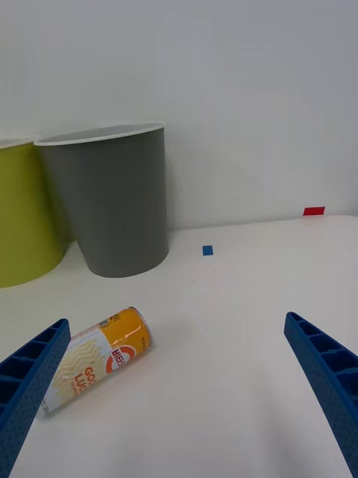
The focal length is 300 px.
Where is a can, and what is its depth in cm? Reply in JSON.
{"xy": [97, 358], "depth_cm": 29.7}
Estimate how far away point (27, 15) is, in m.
0.48
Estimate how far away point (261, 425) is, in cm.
25.9
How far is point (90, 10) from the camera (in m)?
0.47
